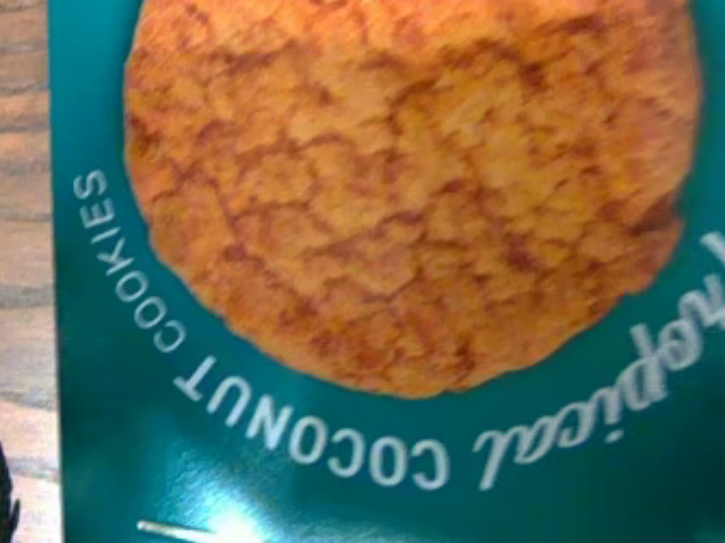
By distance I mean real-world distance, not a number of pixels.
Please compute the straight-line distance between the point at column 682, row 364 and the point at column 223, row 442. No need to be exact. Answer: roughly 2 inches
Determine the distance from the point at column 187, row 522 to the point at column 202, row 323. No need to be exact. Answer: roughly 1 inch
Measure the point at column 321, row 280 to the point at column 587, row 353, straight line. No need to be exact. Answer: roughly 1 inch
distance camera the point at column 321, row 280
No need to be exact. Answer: roughly 3 inches
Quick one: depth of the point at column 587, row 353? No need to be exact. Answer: roughly 3 inches
